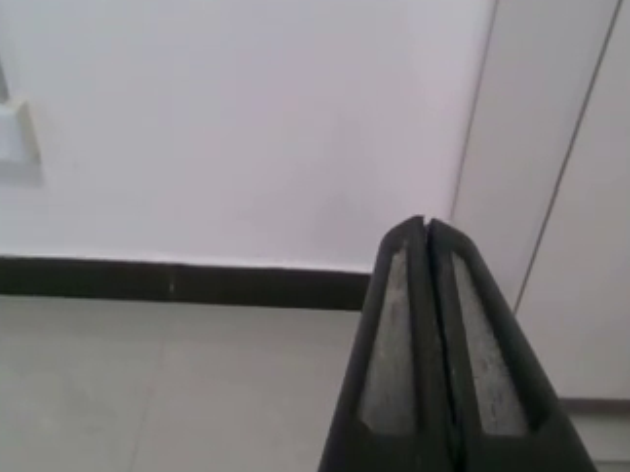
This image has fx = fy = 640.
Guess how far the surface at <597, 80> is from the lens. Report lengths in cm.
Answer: around 51.0 centimetres
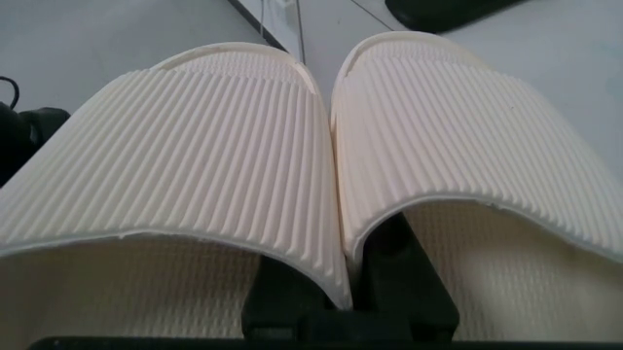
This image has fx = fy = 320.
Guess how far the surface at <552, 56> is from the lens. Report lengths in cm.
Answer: around 29.5 centimetres
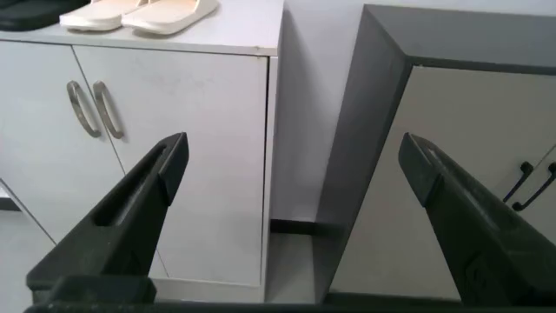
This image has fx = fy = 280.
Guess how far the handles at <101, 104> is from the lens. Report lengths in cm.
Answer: around 48.2 centimetres
